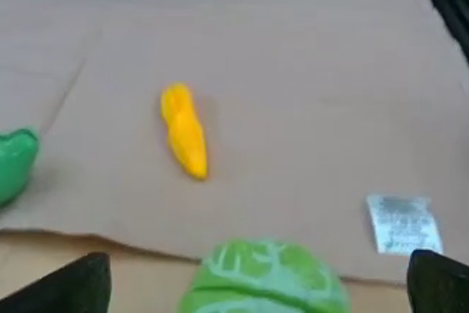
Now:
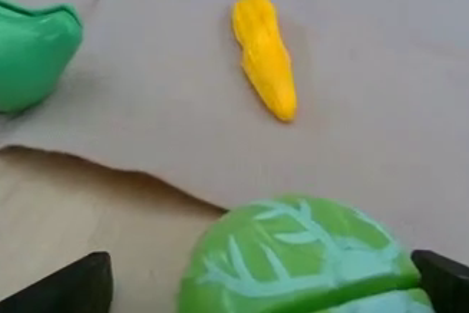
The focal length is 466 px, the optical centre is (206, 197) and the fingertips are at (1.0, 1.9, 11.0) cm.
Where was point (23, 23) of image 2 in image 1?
out of view
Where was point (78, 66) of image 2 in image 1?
[43, 165]
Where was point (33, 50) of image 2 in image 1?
[5, 163]
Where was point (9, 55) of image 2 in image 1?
out of view
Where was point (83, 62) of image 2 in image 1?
[48, 161]
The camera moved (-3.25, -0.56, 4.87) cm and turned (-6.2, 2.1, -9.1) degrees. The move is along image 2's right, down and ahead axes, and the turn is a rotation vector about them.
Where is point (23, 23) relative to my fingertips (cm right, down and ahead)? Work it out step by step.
Match in image 1: out of view, so can't triangulate
Depth: about 12.0 cm
Right of the camera = (x - centre x) * depth / focal length = (23 - 206) * 12.0 / 466 = -4.7 cm
Down from the camera = (y - centre y) * depth / focal length = (23 - 197) * 12.0 / 466 = -4.5 cm
Offset = (right, down, depth) - fingertips = (-4.7, -4.5, 12.0) - (1.0, 1.9, 11.0) = (-5.7, -6.4, 1.0) cm
If I closed now, would that point be between the fingertips? no
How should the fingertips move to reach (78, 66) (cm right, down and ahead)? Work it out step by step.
Match in image 1: (43, 165)
Lens distortion: small
With the camera's turn undone = (43, 165) rotated by (6.2, -2.1, 9.1) degrees = (32, 85)
Shift in x = 32 - 78 = -46 px
Pixels from centre = 32 - 206 = -174 px
Depth = (focal length * move right - pixels from centre * move ahead) / shift = (466 * (-3.25) - (-174) * 4.87) / (-46) = (-1514.5 - (-847.38)) / (-46) = -667.12 / (-46) = 14.5 cm
Right of the camera = (x - centre x) * depth / focal length = (78 - 206) * 14.5 / 466 = -4.0 cm
Down from the camera = (y - centre y) * depth / focal length = (66 - 197) * 14.5 / 466 = -4.1 cm
Offset = (right, down, depth) - fingertips = (-4.0, -4.1, 14.5) - (1.0, 1.9, 11.0) = (-5.0, -6.0, 3.5) cm
If I closed now, would that point be between the fingertips? no
